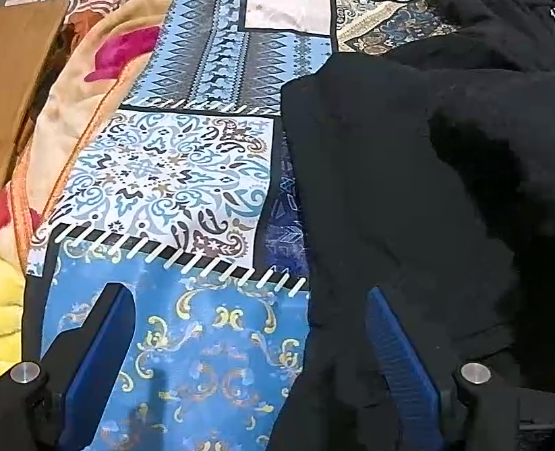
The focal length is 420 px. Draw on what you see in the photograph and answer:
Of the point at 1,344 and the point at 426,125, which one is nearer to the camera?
the point at 1,344

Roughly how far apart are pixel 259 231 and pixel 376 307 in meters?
0.13

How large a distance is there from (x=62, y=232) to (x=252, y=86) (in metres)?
0.21

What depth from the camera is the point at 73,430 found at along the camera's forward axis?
2.63 inches

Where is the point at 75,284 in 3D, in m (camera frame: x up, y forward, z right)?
(-0.031, 0.188, -0.100)

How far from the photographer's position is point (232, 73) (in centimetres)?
34.2

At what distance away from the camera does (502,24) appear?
30.9cm

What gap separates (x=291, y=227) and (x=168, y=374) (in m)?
0.11

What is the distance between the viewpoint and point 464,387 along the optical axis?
7.3cm

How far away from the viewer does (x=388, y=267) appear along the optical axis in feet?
0.69

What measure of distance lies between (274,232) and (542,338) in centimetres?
16.2

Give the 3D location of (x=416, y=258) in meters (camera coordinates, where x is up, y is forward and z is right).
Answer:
(-0.018, 0.211, 0.074)

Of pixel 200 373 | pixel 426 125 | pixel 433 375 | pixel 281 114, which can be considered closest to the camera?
pixel 433 375

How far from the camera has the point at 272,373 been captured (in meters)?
0.20

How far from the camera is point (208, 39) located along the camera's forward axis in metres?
0.38

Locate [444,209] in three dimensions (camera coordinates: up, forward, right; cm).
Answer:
(0.8, 22.6, 9.7)

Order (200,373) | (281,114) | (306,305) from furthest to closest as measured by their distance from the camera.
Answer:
(281,114), (306,305), (200,373)

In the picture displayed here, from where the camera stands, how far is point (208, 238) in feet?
0.72

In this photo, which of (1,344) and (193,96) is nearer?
(1,344)

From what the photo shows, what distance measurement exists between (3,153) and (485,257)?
1.438 ft

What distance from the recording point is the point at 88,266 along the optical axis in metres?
0.19

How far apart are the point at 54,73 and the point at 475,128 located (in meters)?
0.51
